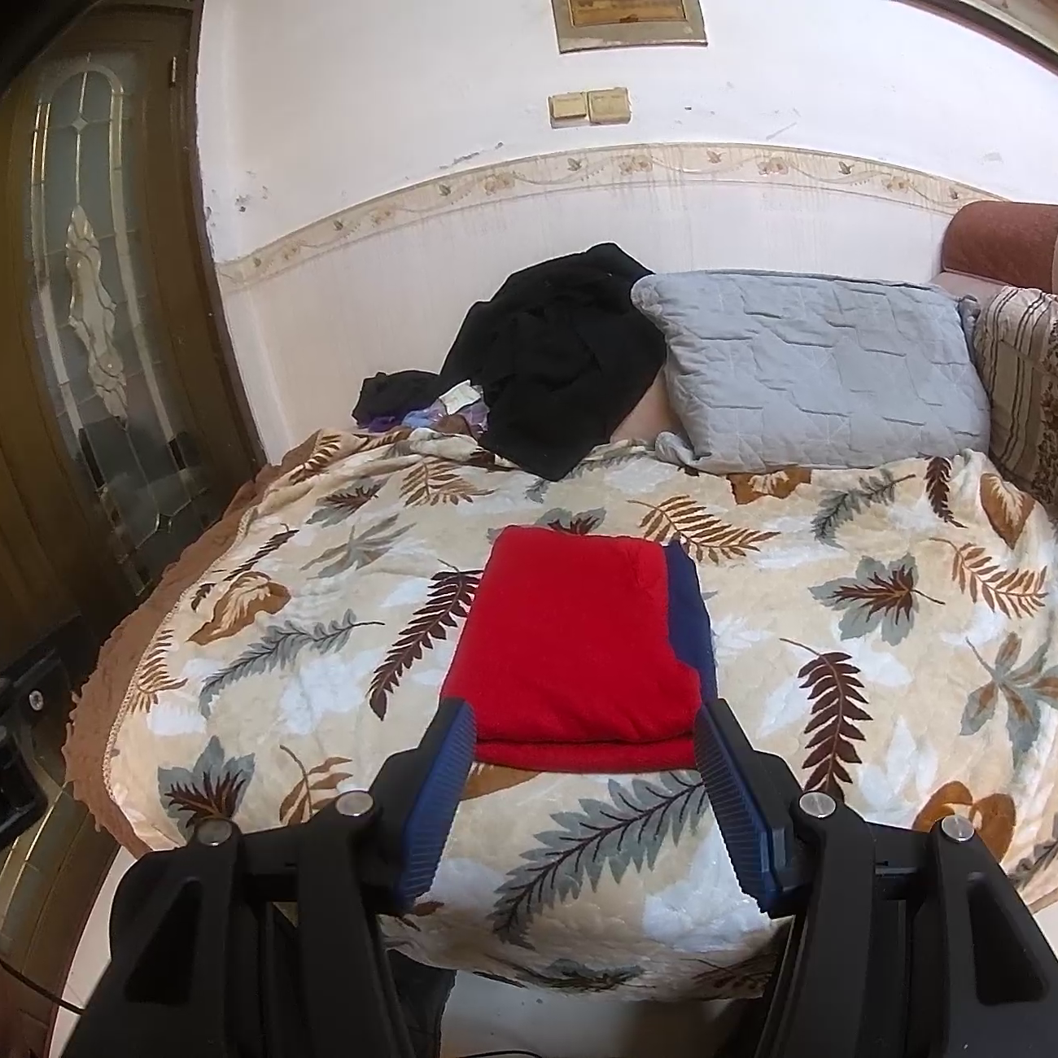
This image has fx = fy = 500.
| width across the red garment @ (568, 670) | 17.1 cm |
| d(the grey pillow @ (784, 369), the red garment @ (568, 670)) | 57.6 cm |
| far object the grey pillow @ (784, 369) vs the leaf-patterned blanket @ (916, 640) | The grey pillow |
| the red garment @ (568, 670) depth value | 35.2 cm |
